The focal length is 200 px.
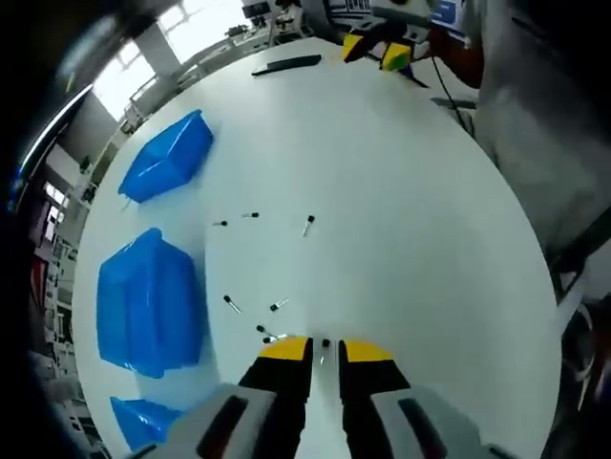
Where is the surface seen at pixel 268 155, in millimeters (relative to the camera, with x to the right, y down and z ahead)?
(-58, -105, 205)

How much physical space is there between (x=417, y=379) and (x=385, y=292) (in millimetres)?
71

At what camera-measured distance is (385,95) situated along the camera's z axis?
0.220m

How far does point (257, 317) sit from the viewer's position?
144mm

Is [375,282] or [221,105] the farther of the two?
[221,105]

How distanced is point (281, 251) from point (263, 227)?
0.100 feet

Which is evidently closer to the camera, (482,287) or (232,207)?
(482,287)

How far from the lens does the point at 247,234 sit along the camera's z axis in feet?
0.564

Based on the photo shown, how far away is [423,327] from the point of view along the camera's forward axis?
12.1 cm

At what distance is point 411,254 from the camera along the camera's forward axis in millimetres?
140

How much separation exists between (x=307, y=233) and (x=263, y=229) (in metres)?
0.040

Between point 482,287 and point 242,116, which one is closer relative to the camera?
point 482,287

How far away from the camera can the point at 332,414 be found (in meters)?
0.109

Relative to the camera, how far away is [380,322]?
0.420 ft

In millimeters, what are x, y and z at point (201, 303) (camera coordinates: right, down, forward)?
(-108, 51, 157)

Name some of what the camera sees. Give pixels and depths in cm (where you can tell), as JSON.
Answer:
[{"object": "white table", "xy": [410, 220], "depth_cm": 15.0}, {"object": "flat black bar", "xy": [286, 64]}]

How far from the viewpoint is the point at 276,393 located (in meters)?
0.062

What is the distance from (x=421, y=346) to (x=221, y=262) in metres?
0.177
